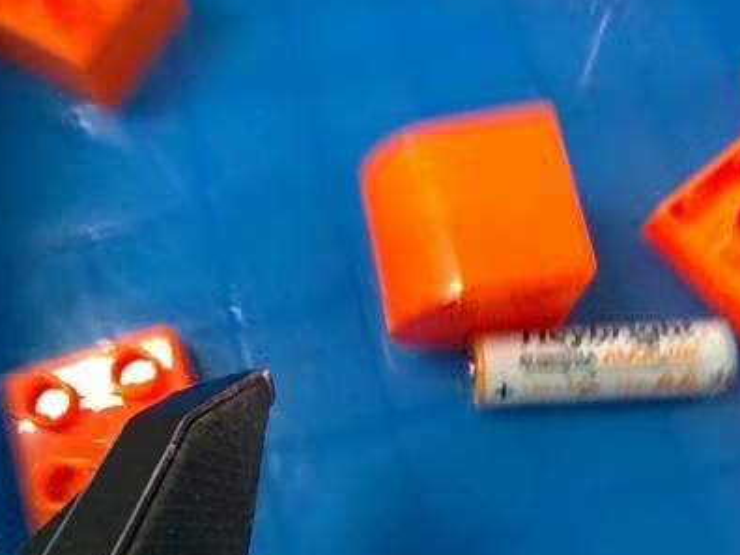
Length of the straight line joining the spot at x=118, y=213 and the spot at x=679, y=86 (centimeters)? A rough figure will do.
~13 centimeters
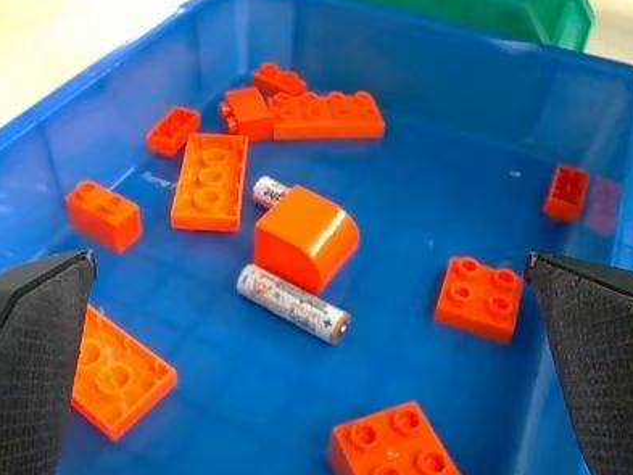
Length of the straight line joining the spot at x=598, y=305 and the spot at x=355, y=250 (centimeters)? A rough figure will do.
~19 centimeters
